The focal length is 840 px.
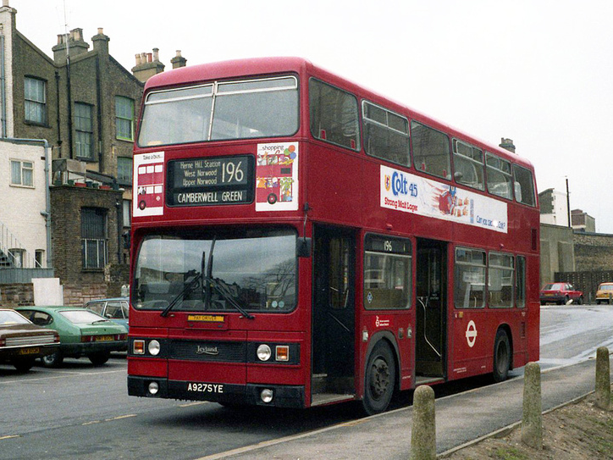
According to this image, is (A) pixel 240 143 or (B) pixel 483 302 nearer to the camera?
(A) pixel 240 143

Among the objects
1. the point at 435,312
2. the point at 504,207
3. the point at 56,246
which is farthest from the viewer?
the point at 56,246

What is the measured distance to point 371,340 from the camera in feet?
38.1

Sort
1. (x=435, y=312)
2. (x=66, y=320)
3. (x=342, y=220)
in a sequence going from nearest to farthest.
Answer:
(x=342, y=220), (x=435, y=312), (x=66, y=320)

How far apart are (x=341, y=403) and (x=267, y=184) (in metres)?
4.73

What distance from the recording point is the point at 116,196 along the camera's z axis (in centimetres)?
4044

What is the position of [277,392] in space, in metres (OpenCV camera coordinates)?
(-0.35, 1.93, 9.99)

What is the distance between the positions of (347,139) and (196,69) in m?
2.22

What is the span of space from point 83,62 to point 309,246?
122 feet

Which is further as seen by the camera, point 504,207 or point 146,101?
point 504,207

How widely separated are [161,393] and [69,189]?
29.2 meters

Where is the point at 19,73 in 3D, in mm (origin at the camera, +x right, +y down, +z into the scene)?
(-13780, -7532, 40500)

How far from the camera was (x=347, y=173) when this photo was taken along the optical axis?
36.7 ft

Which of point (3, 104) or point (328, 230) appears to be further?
point (3, 104)

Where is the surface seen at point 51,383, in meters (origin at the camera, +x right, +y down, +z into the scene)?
(-5.17, 3.10, 17.05)

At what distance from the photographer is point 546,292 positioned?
203 feet

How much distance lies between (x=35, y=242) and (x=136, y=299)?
93.6 feet

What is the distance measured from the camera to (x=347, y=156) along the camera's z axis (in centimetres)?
1125

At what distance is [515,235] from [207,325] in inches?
364

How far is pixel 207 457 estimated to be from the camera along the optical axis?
328 inches

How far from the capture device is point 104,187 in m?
40.2

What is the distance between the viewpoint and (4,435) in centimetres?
1034

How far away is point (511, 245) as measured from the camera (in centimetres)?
1745
